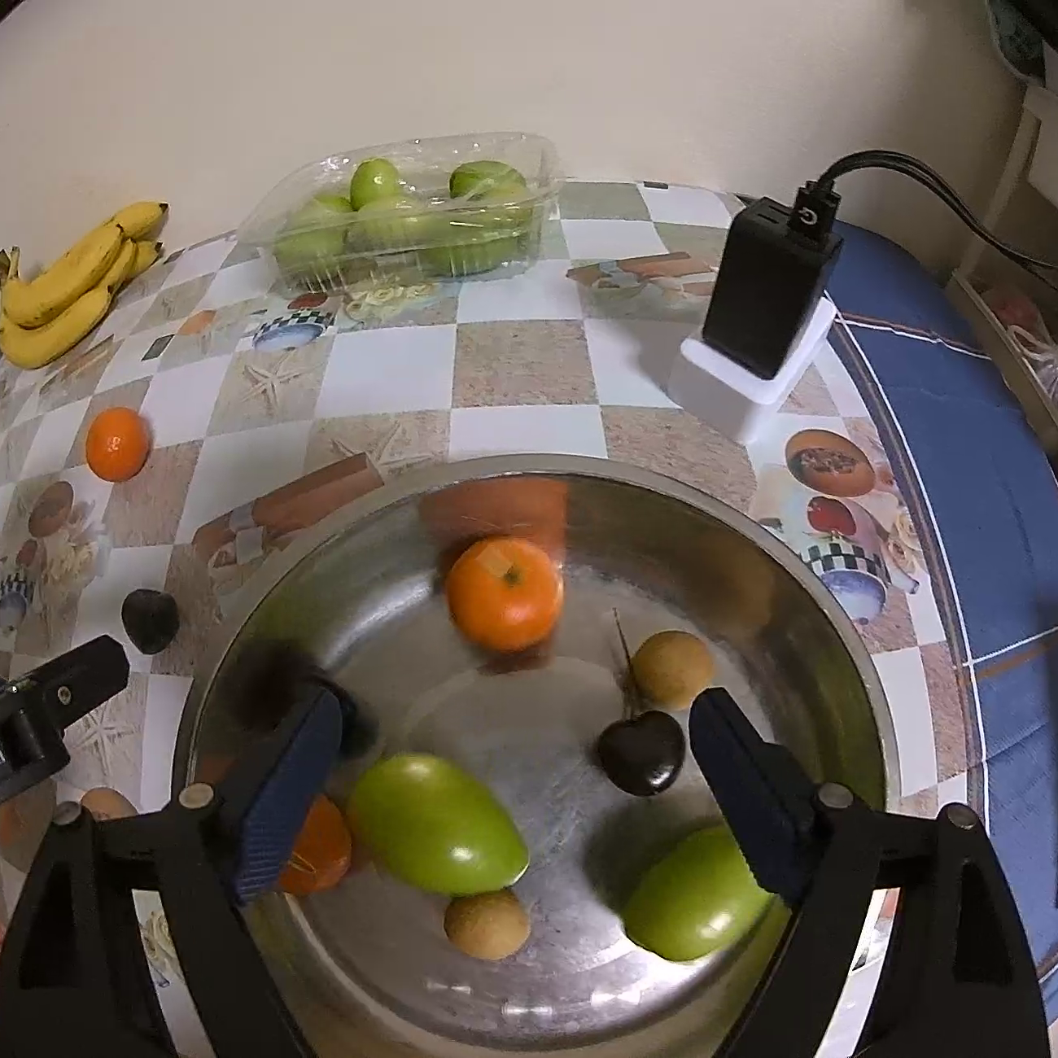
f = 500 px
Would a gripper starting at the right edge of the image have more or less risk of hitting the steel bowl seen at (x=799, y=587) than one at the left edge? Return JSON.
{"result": "more"}
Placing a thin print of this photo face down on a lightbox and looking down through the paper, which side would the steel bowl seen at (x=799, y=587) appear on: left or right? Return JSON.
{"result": "left"}
